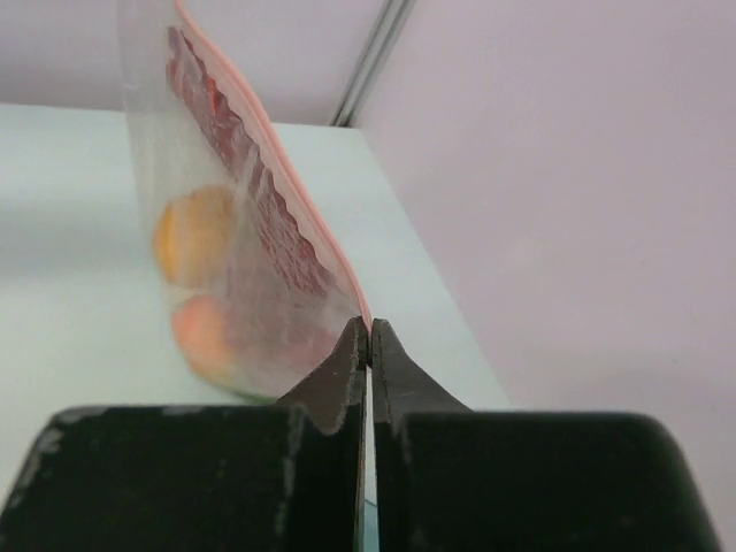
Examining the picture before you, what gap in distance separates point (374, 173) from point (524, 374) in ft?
1.33

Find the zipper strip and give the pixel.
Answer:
(312, 224)

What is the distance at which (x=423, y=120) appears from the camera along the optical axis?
27.23 inches

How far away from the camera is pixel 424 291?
2.185 feet

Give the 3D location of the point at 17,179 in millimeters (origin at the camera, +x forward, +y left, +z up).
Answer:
(488, 390, 108)

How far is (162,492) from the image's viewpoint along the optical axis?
3.0 cm

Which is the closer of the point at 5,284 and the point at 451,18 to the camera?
the point at 5,284

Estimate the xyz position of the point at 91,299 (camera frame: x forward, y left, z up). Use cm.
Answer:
(45.1, 28.5, -2.1)

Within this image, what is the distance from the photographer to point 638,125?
0.45m

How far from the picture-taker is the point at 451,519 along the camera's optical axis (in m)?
0.03

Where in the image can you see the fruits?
(197, 236)

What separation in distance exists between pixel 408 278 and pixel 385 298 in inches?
2.35

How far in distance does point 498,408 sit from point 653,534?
61.6 centimetres

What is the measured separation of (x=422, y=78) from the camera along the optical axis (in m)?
0.68

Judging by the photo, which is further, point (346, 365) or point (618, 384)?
point (618, 384)

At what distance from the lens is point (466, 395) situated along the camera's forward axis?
1.944 ft

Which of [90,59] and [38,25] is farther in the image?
[90,59]

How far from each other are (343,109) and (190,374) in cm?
55.8

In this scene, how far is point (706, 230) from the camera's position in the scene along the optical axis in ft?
1.34
